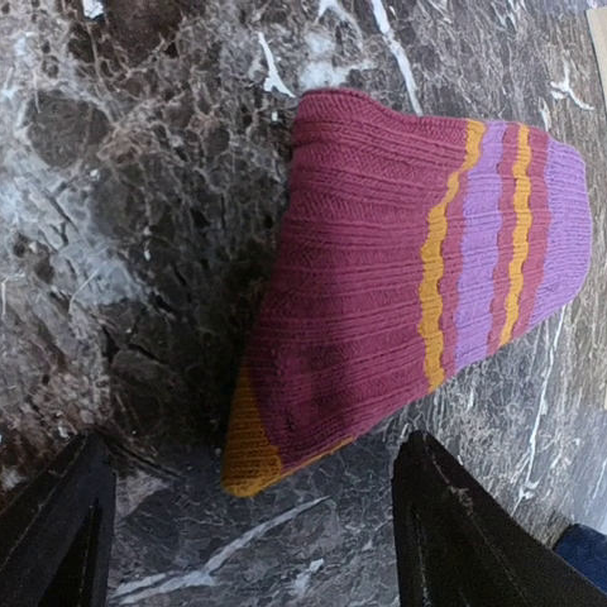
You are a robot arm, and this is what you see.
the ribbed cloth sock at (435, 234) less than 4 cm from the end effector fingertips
no
